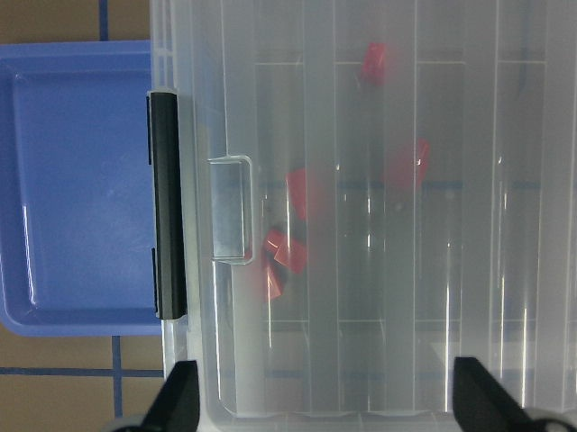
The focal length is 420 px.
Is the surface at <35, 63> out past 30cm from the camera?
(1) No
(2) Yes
(2) Yes

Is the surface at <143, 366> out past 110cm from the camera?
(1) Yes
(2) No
(2) No

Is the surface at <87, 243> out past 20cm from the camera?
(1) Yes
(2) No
(1) Yes

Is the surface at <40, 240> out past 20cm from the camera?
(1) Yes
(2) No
(1) Yes

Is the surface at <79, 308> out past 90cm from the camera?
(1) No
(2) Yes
(1) No

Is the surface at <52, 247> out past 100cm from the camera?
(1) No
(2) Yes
(1) No

